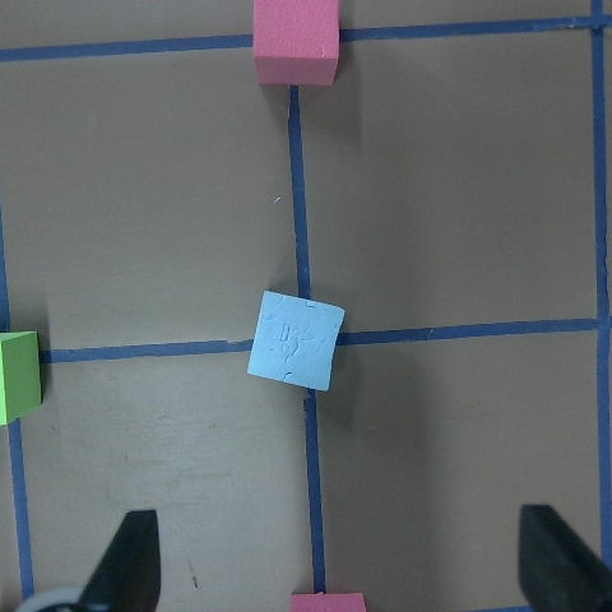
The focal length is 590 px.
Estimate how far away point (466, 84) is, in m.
0.465
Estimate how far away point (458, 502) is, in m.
0.485
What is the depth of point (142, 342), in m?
0.475
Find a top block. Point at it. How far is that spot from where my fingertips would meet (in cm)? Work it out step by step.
Where the fingertips would meet: at (334, 520), depth ≈ 16.0 cm
Top block: at (295, 31), depth ≈ 40.2 cm
Forward = object depth - fingertip depth = 40.2 - 16.0 = 24.2 cm
Right of the fingertips ≈ -0.8 cm
Down from the fingertips ≈ -24.6 cm
Straight-line distance = √(forward² + right² + down²) = √(24.2² + (-0.8)² + (-24.6)²) = 34.5 cm
